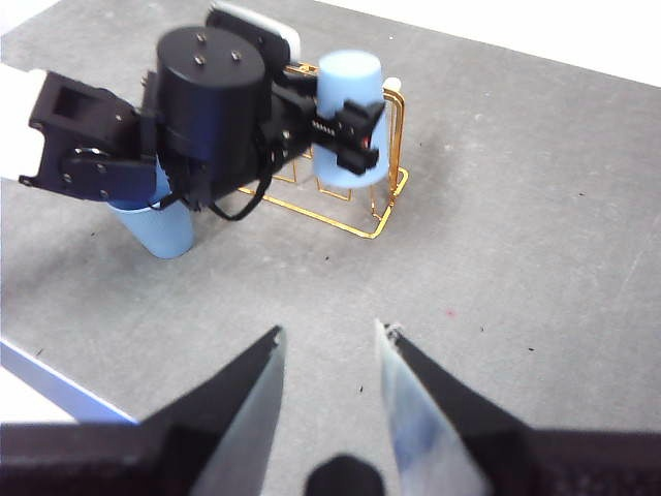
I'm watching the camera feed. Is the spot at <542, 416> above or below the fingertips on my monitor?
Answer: below
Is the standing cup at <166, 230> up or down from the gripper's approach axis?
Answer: down
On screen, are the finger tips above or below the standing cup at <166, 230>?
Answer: below
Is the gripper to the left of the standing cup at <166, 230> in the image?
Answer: no
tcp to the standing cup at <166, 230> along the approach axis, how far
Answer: about 38.5 centimetres
